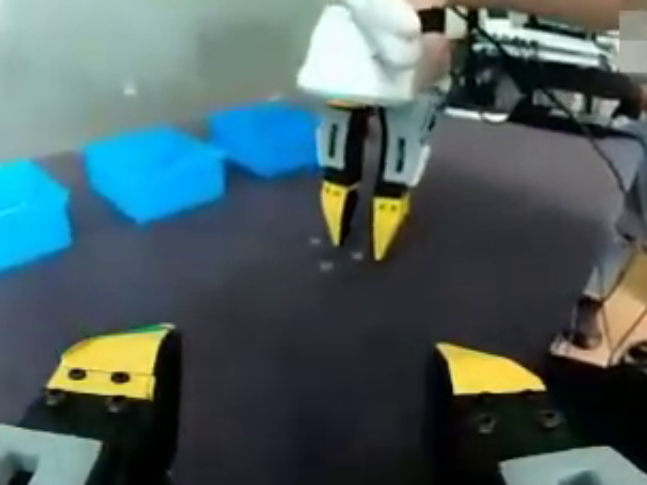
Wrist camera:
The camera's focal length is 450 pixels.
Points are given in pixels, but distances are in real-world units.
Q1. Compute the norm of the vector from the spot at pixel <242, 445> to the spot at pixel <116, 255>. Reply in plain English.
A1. The estimated distance from the spot at pixel <116, 255> to the spot at pixel <242, 445> is 24.6 centimeters.

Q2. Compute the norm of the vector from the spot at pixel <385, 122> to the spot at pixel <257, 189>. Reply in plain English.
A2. The estimated distance from the spot at pixel <257, 189> to the spot at pixel <385, 122> is 24.4 centimeters.

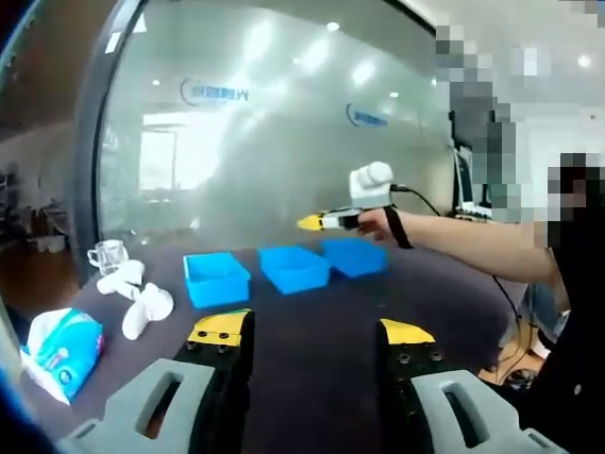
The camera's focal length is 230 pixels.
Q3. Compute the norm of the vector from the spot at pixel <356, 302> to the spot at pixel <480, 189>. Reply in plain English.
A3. The estimated distance from the spot at pixel <480, 189> to the spot at pixel <356, 302> is 129.1 centimeters.

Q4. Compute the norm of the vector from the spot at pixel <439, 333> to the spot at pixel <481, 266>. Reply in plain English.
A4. The estimated distance from the spot at pixel <481, 266> to the spot at pixel <439, 333> is 12.7 centimeters.

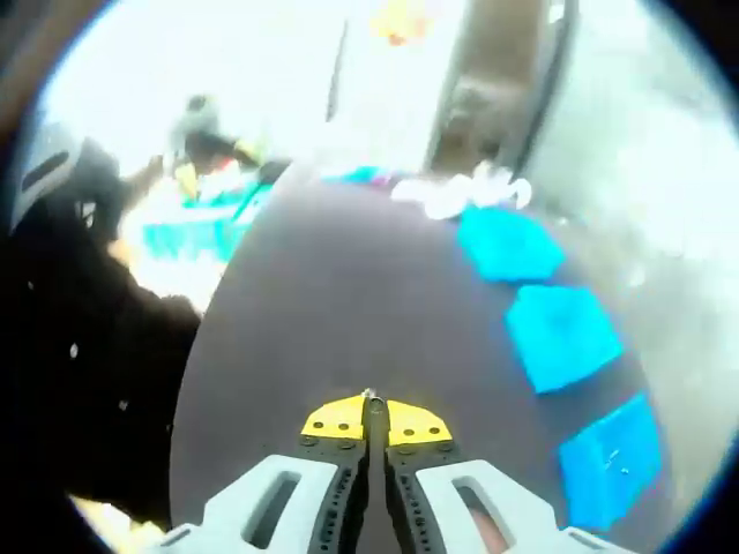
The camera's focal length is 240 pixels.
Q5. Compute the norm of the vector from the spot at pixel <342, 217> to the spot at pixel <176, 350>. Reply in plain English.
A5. The estimated distance from the spot at pixel <176, 350> to the spot at pixel <342, 217> is 33.3 centimeters.

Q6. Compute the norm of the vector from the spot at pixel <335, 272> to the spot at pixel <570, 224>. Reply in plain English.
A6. The estimated distance from the spot at pixel <570, 224> to the spot at pixel <335, 272> is 62.2 centimeters.

